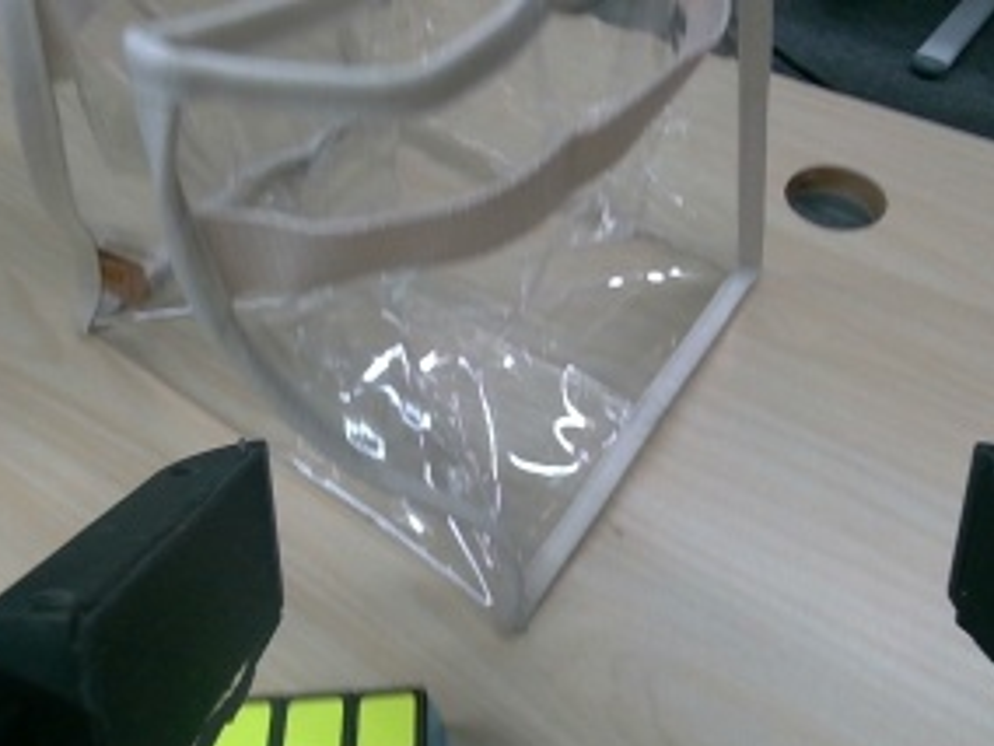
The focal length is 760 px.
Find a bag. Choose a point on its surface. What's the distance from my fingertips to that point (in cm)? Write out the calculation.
Where the fingertips would meet: pixel (604, 478), depth ≈ 11.2 cm
Bag: pixel (470, 323), depth ≈ 33.9 cm
Forward = object depth − fingertip depth = 33.9 − 11.2 = 22.7 cm
Right of the fingertips ≈ -4.1 cm
Down from the fingertips ≈ -5.2 cm
Straight-line distance = √(forward² + right² + down²) = √(22.7² + (-4.1)² + (-5.2)²) = 23.6 cm
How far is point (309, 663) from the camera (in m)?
0.259
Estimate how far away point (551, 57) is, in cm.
45.8
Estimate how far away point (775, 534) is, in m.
0.280
